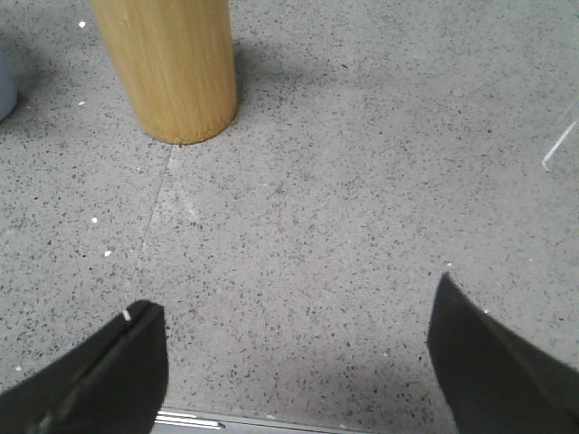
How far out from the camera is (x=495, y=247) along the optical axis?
0.295m

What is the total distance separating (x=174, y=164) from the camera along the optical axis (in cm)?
32.5

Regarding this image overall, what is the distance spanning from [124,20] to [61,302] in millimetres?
169

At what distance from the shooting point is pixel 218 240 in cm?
29.5

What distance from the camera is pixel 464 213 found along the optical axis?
30.7 cm

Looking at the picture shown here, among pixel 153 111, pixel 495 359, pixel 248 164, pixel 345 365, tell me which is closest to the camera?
pixel 495 359

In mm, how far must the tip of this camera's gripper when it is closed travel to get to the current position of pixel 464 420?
43

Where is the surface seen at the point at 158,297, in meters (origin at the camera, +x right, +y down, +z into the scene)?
(-0.079, 0.056, 0.276)

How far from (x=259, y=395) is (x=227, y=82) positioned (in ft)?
0.667

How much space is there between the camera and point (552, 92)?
0.365m

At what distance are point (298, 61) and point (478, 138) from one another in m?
0.158

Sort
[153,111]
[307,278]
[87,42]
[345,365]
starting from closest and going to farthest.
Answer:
1. [345,365]
2. [307,278]
3. [153,111]
4. [87,42]

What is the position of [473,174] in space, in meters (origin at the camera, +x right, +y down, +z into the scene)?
(0.135, -0.024, 0.324)

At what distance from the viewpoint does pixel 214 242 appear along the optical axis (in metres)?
0.295

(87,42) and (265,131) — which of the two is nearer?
(265,131)

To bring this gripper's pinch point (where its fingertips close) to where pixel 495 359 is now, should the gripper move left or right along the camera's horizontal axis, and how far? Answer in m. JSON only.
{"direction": "right", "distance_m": 0.035}

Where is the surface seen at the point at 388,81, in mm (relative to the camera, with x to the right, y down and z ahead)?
(84, -103, 369)

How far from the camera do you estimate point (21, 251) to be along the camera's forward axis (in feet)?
0.950

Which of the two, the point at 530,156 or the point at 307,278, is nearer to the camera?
the point at 307,278

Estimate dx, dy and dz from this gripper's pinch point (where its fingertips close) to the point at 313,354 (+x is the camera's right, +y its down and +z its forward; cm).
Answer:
(1.3, 5.4, 14.4)

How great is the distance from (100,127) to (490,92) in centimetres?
30.9

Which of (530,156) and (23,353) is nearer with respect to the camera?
(23,353)

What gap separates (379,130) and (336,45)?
0.098 m

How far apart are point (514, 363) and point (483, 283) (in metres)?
0.222

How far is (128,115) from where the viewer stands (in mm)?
346

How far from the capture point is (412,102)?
1.174 ft

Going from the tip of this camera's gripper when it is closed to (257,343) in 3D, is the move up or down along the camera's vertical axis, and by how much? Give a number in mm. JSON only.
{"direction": "down", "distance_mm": 49}
